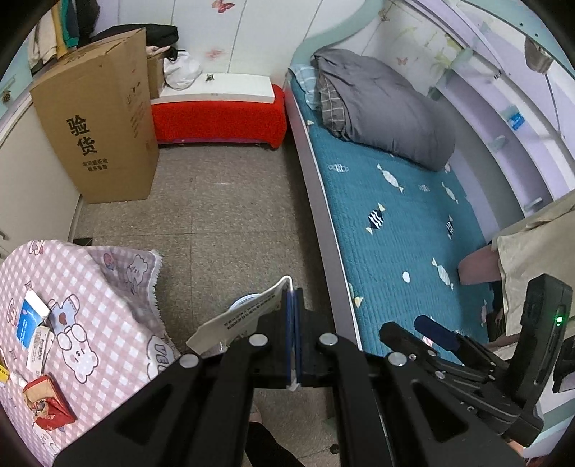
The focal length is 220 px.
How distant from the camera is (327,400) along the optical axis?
0.84 meters

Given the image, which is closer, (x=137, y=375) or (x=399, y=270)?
(x=137, y=375)

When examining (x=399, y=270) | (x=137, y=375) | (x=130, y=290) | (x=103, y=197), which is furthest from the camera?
(x=103, y=197)

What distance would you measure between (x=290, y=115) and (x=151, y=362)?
4.168 feet

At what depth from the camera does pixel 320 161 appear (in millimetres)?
854

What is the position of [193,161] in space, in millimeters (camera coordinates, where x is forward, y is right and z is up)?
(1170, -575, 468)

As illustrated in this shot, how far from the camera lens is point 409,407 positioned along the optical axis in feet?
0.14

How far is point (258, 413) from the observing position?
717mm

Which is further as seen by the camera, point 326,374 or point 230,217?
point 230,217

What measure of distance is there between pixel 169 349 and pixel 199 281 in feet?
2.34

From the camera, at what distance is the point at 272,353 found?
0.08 meters

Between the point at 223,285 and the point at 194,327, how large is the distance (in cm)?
23.5

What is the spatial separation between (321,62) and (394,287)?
1.18m

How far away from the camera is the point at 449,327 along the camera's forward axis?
2.235ft

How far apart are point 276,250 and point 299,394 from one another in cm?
71.0

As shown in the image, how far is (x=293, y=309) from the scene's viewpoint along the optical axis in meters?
0.10

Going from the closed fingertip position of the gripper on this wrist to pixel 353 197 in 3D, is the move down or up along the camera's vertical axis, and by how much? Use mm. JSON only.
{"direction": "up", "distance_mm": 199}

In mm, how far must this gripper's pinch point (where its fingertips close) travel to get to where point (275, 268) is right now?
929

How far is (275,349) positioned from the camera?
0.259 ft

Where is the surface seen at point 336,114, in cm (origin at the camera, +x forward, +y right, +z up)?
(82.8, 20.2, 54.5)

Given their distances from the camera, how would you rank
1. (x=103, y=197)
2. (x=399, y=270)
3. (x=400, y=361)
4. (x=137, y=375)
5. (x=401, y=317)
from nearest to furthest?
(x=400, y=361) < (x=137, y=375) < (x=401, y=317) < (x=399, y=270) < (x=103, y=197)

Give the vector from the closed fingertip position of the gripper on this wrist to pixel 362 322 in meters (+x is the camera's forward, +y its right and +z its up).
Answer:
(0.481, 0.220, -0.215)

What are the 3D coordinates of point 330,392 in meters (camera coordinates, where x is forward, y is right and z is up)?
(0.854, 0.191, -0.722)

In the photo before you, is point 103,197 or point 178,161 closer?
point 103,197

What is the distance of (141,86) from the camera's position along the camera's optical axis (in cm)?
61.2

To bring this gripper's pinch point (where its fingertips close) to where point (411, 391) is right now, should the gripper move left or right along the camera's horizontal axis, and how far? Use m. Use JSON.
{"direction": "right", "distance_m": 0.039}

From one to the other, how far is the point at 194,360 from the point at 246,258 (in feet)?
3.22
